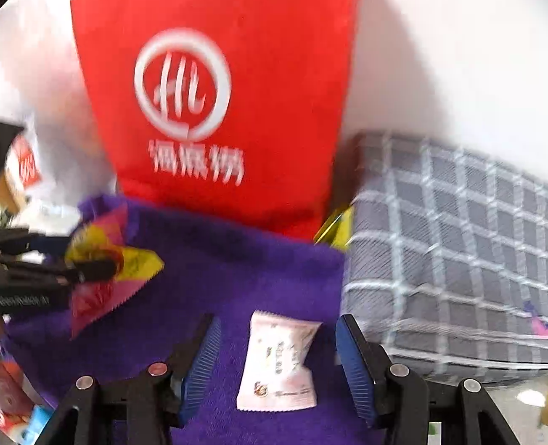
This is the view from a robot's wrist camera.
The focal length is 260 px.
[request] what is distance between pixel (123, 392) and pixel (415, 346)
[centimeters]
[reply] 15.8 centimeters
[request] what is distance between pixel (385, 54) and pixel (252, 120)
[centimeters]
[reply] 15.6 centimeters
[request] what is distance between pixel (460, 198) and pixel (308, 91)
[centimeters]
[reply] 18.5 centimeters
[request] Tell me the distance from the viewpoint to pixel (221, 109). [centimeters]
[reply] 16.4 centimeters
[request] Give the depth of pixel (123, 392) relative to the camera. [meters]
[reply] 0.058 meters
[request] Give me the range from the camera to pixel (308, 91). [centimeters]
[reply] 14.3 centimeters
